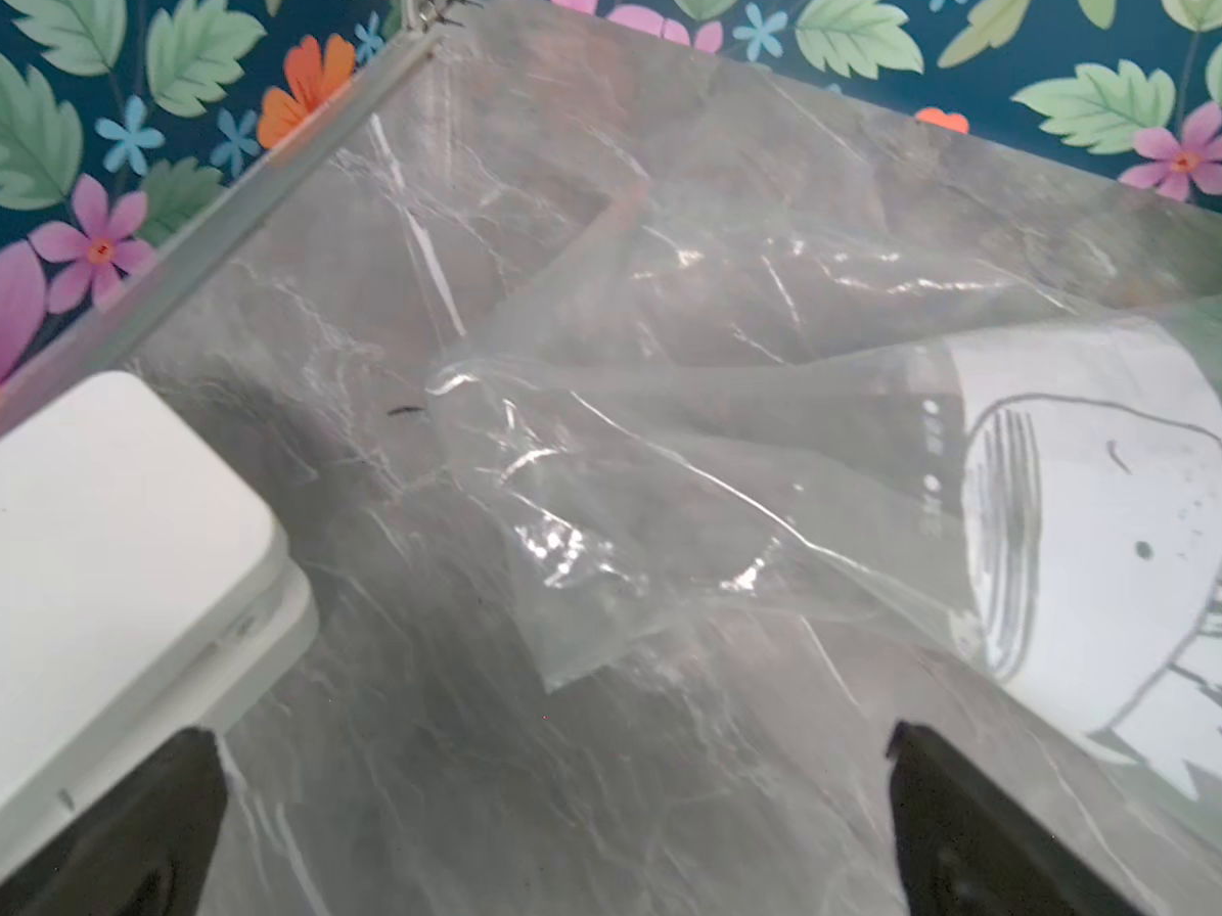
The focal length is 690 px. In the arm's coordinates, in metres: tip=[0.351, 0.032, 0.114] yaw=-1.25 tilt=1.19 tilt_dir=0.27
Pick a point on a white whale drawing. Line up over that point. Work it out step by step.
White whale drawing: pixel (1106, 553)
Spot straight below the gripper: (517, 873)
Gap right in the image ≈ 0.126 m
Gap up in the image ≈ 0.048 m
Image right, in the arm's axes = (cos(yaw), sin(yaw)) = (cos(-1.25), sin(-1.25)) = (0.315, -0.949)
Image up, in the arm's axes = (-sin(yaw), cos(yaw)) = (0.949, 0.315)
Move = gap right × image right + gap up × image up = 0.126 × (0.315, -0.949) + 0.048 × (0.949, 0.315) = (0.085, -0.104) m
New position = tip + move = (0.351, 0.032) + (0.085, -0.104) = (0.436, -0.072) m
Distance to move = √(0.085² + (-0.104)²) = 0.134 m
Lined up before moving (within 0.02 m)? 0.134 ≥ 0.02, so no
